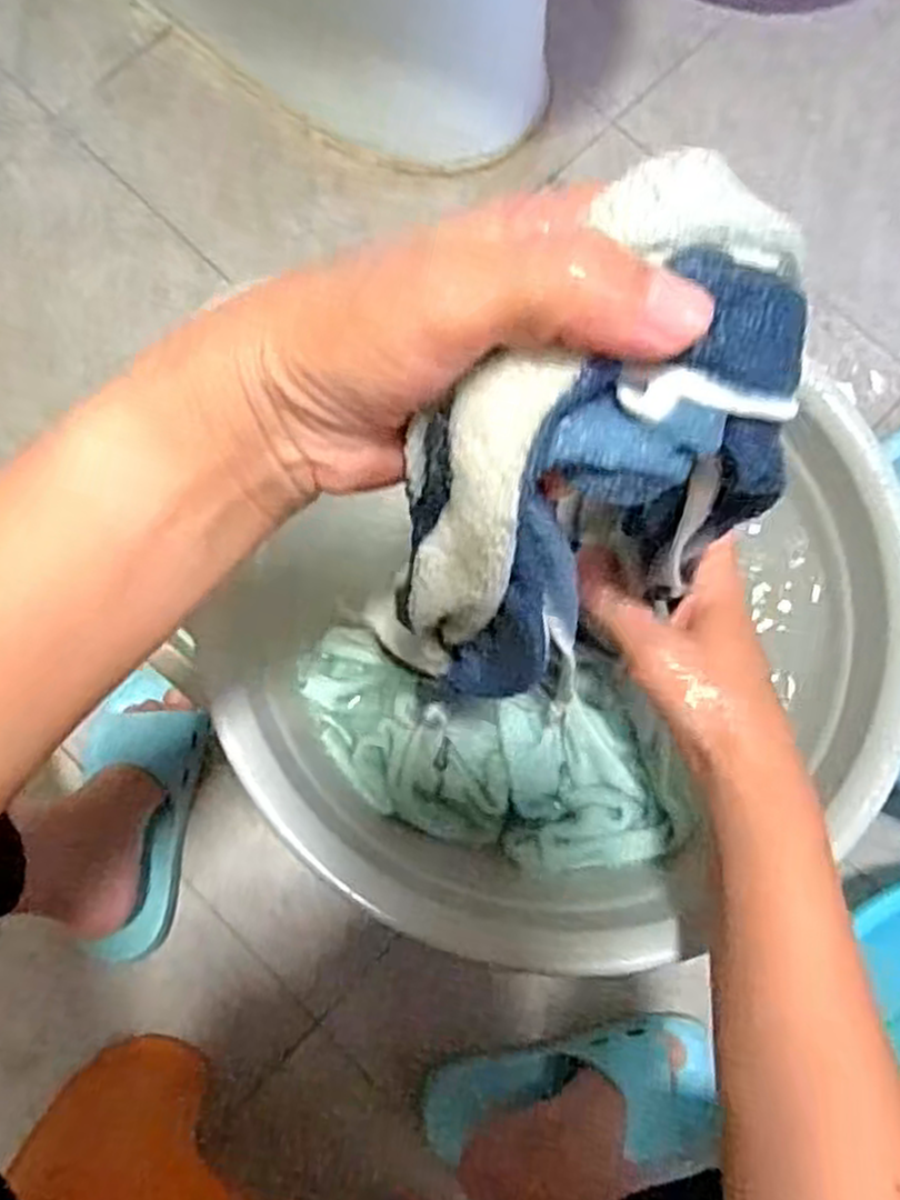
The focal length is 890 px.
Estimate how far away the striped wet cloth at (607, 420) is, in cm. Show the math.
Opposite edges: (790, 219), (417, 671)
True size ≈ 14.8 cm
Size in pixels = √((790 - 417)² + (671 - 219)²) = 586 px
Depth = focal length · true size / size in pixels = 890 · 14.8 / 586 = 22.5 cm
